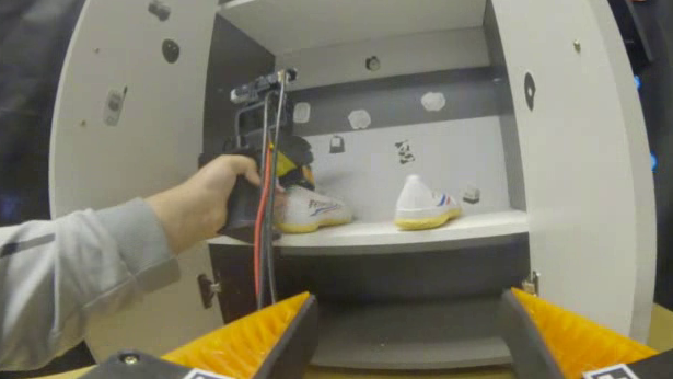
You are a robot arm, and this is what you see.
### Next, the distance between the point at 599,346 and the shoe cabinet near 362,2.
662 mm

### Estimate the camera's range to the shoe cabinet near 362,2.
562 mm

### Which is the more distant of the point at 660,333 and the point at 671,276?
The point at 671,276

### How far away from the viewer does the point at 599,346 sit?
80 mm

### Please determine how far apart the point at 244,18 and the point at 490,261 are.
714 mm

### Say how much deeper the point at 490,261 sits than the point at 174,331.
192 mm

### dist the point at 650,221 to the point at 660,333?
661 mm

### Distance to the point at 244,18 exceeds distance to the point at 650,221 by how much?
473 mm

